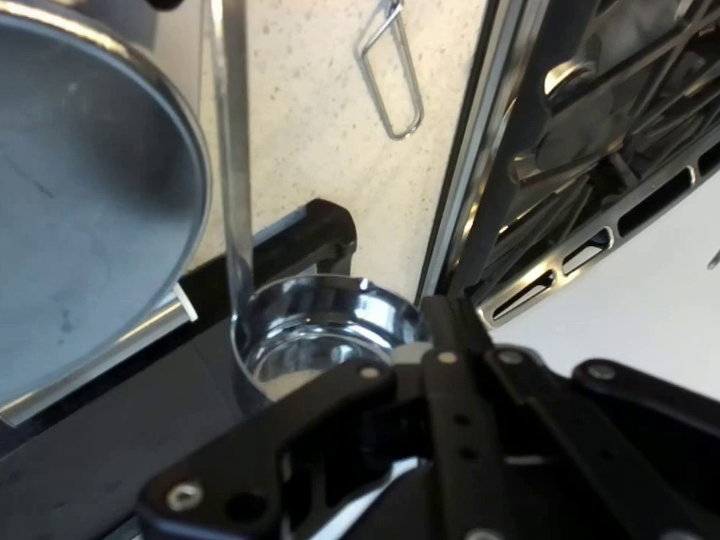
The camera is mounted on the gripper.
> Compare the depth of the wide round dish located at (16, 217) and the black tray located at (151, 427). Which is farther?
the black tray
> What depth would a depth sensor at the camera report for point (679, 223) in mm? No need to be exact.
686 mm
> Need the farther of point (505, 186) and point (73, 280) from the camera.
point (505, 186)
